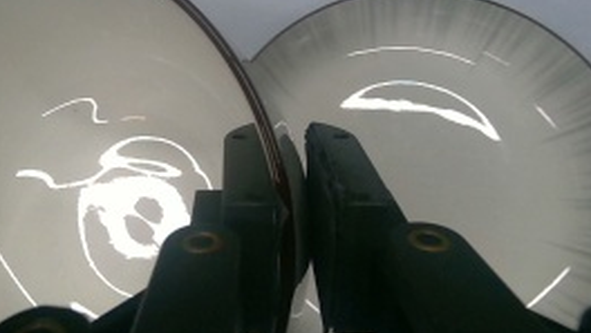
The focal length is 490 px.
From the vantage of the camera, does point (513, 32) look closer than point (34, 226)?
No

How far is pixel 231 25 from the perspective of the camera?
26.1 centimetres

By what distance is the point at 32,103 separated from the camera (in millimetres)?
123

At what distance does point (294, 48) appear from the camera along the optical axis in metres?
0.23

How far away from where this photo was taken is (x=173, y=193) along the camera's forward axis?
0.14 meters

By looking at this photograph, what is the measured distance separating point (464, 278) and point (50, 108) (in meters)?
0.11

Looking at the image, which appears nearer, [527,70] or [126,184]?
[126,184]

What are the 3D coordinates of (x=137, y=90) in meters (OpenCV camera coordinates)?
(-0.041, -0.020, 0.123)

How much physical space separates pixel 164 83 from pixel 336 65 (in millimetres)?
129

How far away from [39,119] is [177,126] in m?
0.04

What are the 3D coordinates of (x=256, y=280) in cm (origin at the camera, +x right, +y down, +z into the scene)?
(-0.6, 1.6, 7.2)

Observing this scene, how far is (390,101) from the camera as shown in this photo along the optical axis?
0.23 meters

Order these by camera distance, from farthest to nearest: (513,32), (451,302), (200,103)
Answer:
(513,32) → (200,103) → (451,302)

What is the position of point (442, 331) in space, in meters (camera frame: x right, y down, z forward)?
(0.015, 0.017, 0.054)

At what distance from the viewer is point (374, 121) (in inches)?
9.33

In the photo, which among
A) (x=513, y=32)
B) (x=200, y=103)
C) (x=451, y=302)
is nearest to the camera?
(x=451, y=302)

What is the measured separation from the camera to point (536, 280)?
22.9 cm

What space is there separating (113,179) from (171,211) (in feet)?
0.07

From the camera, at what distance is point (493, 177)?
0.23 meters

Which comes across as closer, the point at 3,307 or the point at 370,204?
the point at 370,204

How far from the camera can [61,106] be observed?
4.98 inches

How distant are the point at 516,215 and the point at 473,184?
0.02m

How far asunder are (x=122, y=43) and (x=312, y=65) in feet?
0.44
